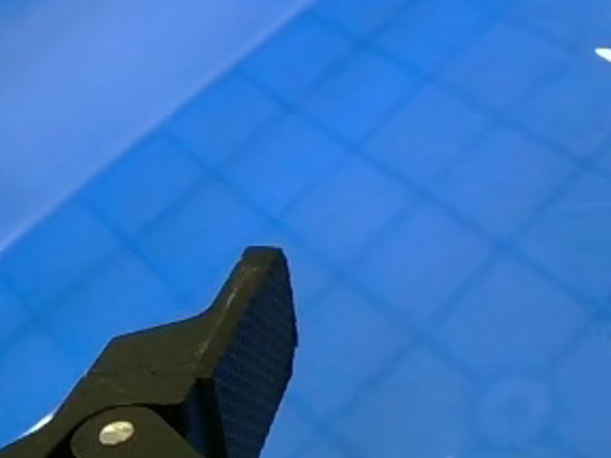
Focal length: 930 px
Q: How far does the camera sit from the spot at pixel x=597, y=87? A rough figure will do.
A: 251mm
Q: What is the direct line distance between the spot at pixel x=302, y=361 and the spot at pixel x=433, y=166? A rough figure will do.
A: 65mm
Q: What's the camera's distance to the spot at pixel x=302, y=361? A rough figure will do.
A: 239mm
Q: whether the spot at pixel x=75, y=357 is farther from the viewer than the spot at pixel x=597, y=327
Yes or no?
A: Yes
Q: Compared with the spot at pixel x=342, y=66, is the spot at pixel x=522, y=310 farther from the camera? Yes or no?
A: No
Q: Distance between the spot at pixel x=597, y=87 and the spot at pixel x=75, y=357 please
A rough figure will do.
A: 161mm
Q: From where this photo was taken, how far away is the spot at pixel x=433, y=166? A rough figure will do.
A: 259mm
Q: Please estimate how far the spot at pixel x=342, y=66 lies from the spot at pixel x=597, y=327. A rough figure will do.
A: 130mm
